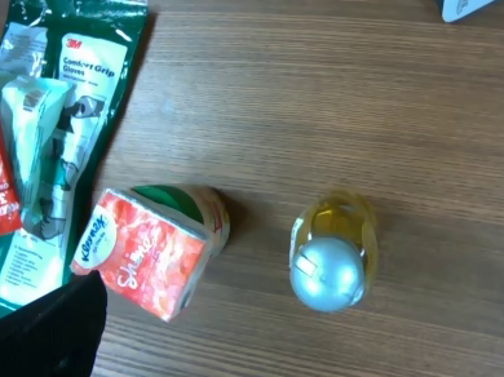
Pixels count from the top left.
TCP lateral offset to the orange pack seen at <146, 247>	Left by 9.3 cm.
TCP lateral offset to the bottle seen at <332, 254>	Right by 1.0 cm.
